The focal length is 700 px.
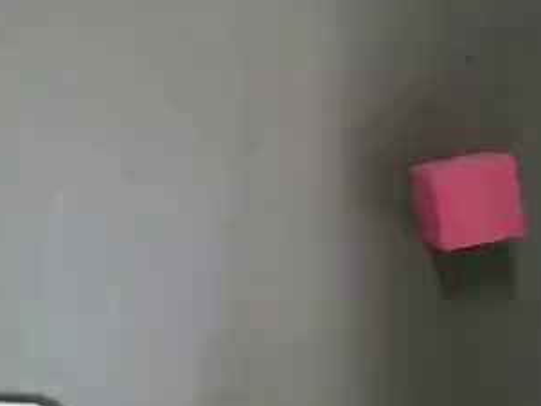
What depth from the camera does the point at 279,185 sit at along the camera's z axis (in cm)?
58.4

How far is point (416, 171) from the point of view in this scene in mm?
569

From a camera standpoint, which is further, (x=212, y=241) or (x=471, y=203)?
(x=212, y=241)

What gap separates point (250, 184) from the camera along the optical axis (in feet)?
1.912

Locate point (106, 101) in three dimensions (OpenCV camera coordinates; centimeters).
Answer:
(-13.6, -8.4, 56.9)

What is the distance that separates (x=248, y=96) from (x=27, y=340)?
28.4 cm

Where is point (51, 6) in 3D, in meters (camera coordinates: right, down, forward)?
(-0.179, -0.161, 0.558)

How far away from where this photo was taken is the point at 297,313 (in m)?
0.598

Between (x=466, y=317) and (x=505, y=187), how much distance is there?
0.130 meters

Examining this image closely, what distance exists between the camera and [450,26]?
22.73 inches

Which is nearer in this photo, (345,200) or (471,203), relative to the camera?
(471,203)

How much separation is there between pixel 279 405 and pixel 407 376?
112 millimetres

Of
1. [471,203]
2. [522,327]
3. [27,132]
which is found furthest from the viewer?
[522,327]

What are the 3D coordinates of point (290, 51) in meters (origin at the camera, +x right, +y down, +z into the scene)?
(0.015, -0.122, 0.572)

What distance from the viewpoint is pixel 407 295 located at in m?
0.601

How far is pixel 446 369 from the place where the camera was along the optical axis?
610 millimetres

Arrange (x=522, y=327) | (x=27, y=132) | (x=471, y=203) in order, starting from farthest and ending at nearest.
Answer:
1. (x=522, y=327)
2. (x=27, y=132)
3. (x=471, y=203)

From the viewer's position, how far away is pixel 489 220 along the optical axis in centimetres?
53.5

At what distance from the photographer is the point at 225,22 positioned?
1.860ft

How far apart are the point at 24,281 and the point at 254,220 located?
0.205 m

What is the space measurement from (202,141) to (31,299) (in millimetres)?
201

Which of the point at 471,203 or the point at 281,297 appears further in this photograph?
the point at 281,297

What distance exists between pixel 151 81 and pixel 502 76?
11.12 inches
